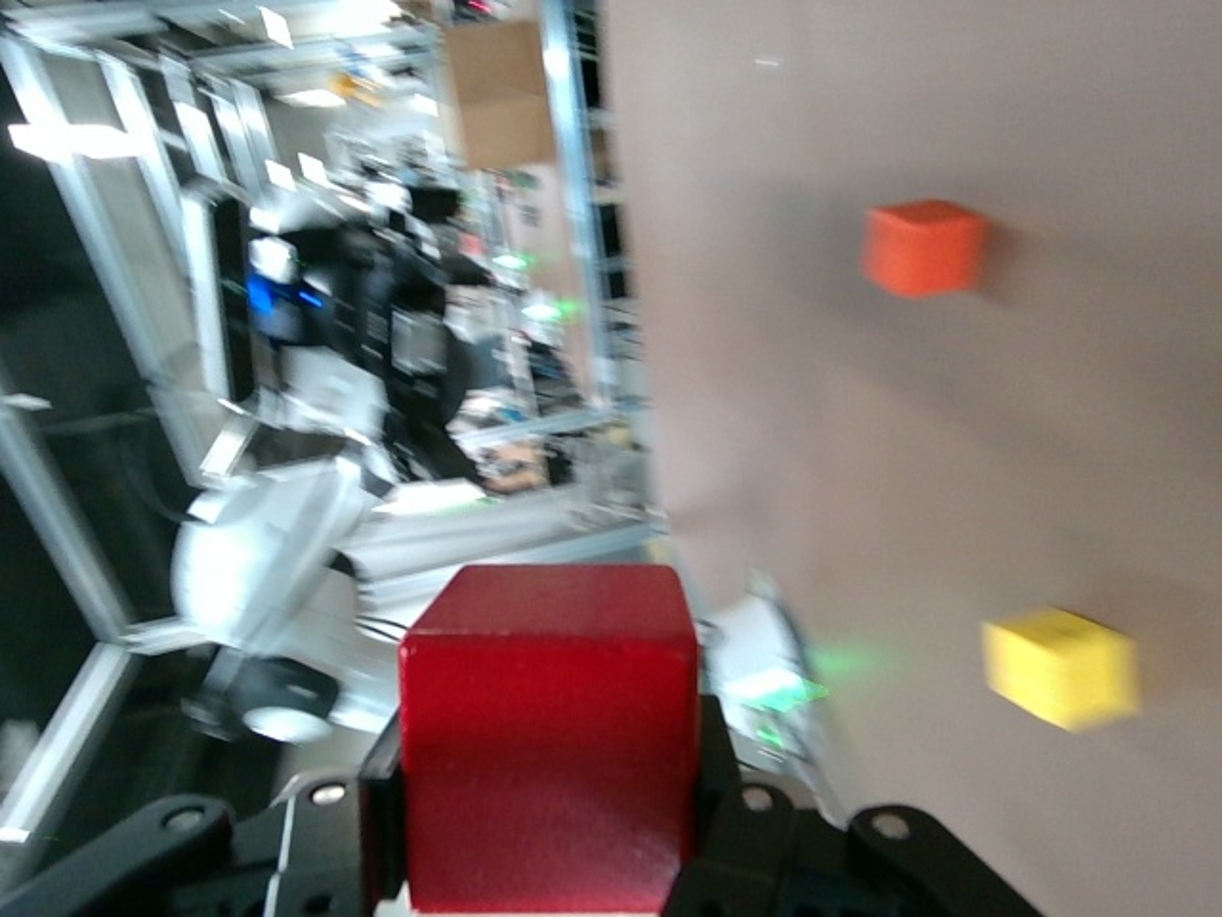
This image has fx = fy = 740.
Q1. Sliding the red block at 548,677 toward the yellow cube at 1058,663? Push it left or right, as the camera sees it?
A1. right

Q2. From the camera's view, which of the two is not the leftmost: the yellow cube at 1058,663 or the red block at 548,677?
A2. the yellow cube

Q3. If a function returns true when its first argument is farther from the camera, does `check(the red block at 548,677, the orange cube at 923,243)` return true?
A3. no

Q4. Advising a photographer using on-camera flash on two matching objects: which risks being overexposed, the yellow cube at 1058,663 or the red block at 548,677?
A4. the red block

